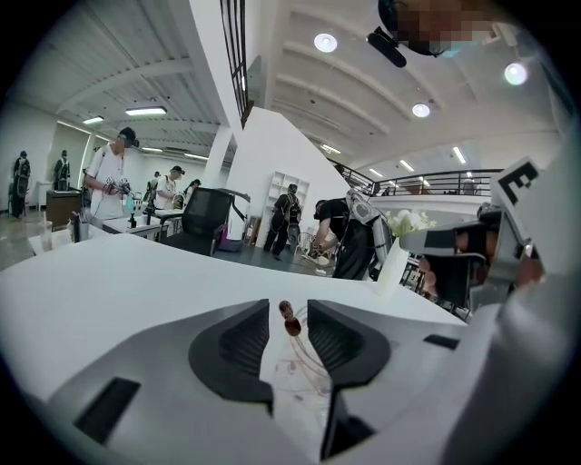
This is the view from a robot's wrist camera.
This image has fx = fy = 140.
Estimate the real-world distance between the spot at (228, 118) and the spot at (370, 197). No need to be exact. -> 663 cm
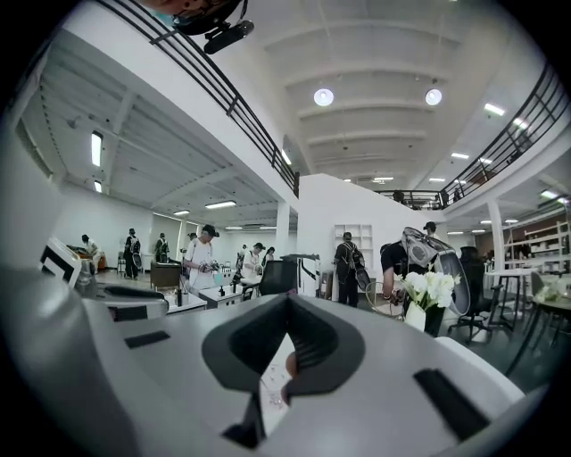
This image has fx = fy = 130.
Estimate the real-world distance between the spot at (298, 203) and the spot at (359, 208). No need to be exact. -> 188 cm
